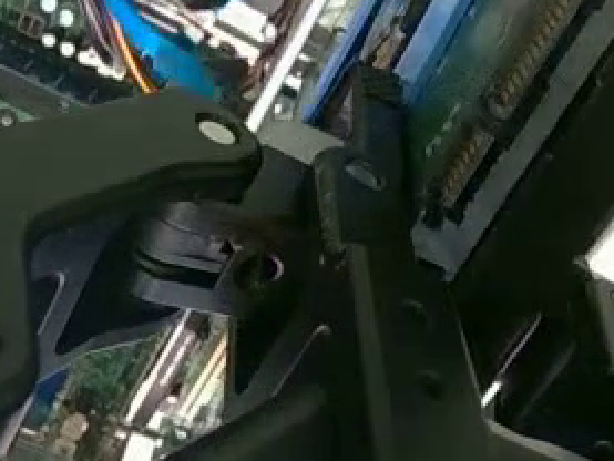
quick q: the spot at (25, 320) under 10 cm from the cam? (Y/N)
Y

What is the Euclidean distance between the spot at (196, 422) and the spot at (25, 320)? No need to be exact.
about 49 cm

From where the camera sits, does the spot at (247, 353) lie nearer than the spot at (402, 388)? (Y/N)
N

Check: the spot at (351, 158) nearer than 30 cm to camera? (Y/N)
Y

